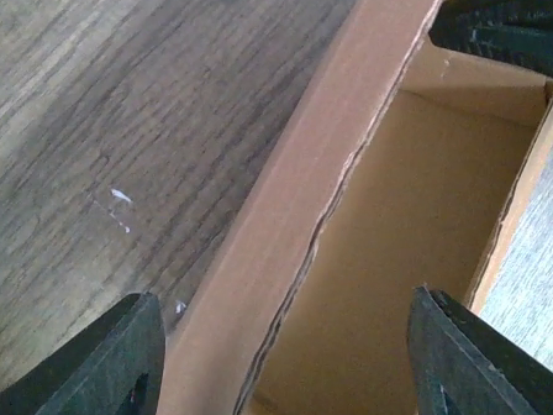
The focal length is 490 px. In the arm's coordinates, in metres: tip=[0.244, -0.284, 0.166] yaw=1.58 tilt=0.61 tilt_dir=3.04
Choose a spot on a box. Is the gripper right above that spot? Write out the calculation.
Box: at (395, 183)
Spot straight below the gripper: (284, 313)
Offset right in the image ≈ 0.064 m
Offset up in the image ≈ 0.039 m
Image right, in the arm's axes = (cos(yaw), sin(yaw)) = (cos(1.58), sin(1.58)) = (-0.009, 1.000)
Image up, in the arm's axes = (-sin(yaw), cos(yaw)) = (-1.000, -0.009)
Move = offset right · image right + offset up · image up = 0.064 · (-0.009, 1.000) + 0.039 · (-1.000, -0.009) = (-0.040, 0.064) m
New position = tip + move = (0.244, -0.284) + (-0.040, 0.064) = (0.204, -0.220) m
Distance to move = √((-0.040)² + 0.064²) = 0.075 m
Lined up (within 0.02 m)? 0.075 ≥ 0.02, so no
